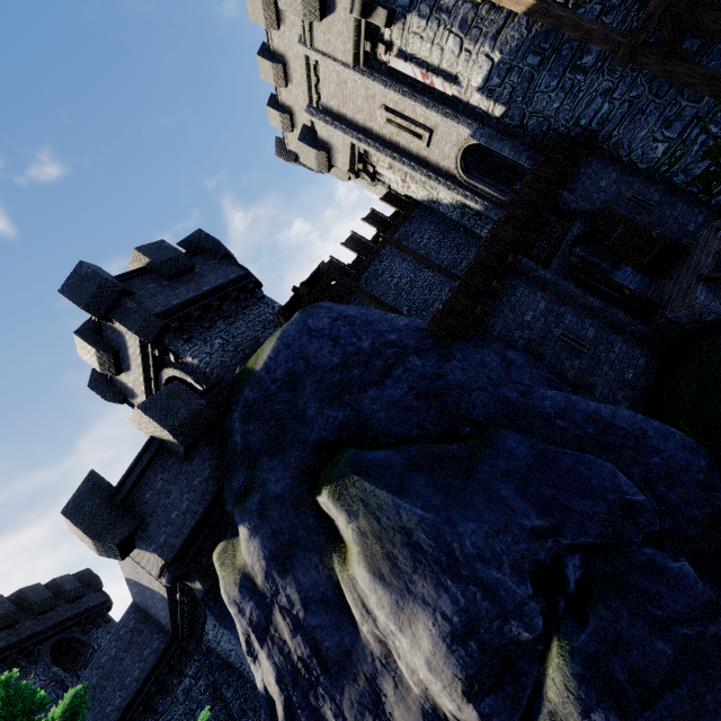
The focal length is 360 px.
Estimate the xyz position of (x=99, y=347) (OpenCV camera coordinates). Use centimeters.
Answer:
(-995, -49, 1376)

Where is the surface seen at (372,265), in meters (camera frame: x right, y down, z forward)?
(0.61, -4.93, 18.67)

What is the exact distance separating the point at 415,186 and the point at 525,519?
16754mm

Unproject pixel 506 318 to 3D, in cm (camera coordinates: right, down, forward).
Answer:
(407, -118, 1005)

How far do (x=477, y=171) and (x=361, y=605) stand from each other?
1806 centimetres

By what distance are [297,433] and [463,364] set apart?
14.5ft

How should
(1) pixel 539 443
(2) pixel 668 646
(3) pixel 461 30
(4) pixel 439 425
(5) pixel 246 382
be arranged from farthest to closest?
(3) pixel 461 30 → (5) pixel 246 382 → (4) pixel 439 425 → (1) pixel 539 443 → (2) pixel 668 646

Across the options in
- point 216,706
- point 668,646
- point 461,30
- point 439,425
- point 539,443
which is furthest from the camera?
point 216,706

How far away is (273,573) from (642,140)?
1638cm

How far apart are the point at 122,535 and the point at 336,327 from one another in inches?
319

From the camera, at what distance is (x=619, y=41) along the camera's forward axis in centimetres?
903

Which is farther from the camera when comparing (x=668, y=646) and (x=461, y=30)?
(x=461, y=30)

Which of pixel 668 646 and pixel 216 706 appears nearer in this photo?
pixel 668 646

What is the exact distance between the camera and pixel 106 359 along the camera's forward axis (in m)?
14.0

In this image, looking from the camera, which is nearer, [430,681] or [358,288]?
[430,681]

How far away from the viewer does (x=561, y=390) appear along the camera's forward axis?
29.0ft

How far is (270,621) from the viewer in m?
7.26

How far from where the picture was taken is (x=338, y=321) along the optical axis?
34.7ft

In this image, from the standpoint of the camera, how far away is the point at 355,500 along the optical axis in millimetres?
6516

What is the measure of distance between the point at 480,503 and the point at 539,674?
7.01 ft

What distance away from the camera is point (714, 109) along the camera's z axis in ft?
35.2

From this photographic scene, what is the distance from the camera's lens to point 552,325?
10.1 metres

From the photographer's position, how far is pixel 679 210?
1173 cm
